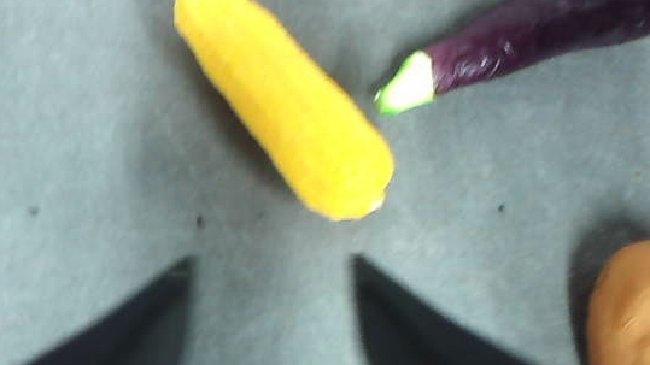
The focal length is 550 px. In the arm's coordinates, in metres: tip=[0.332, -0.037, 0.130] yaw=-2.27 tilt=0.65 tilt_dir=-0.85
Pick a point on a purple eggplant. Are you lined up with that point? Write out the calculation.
Purple eggplant: at (597, 7)
Where the gripper would land if lowered vertically: (243, 296)
Gap right in the image ≈ 0.165 m
Gap up in the image ≈ 0.132 m
Image right, in the arm's axes = (cos(yaw), sin(yaw)) = (cos(-2.27), sin(-2.27)) = (-0.644, -0.765)
Image up, in the arm's axes = (-sin(yaw), cos(yaw)) = (0.765, -0.644)
Move = gap right × image right + gap up × image up = 0.165 × (-0.644, -0.765) + 0.132 × (0.765, -0.644) = (-0.005, -0.211) m
New position = tip + move = (0.332, -0.037) + (-0.005, -0.211) = (0.327, -0.248) m
Distance to move = √((-0.005)² + (-0.211)²) = 0.211 m
Lined up (within 0.02 m)? 0.211 ≥ 0.02, so no
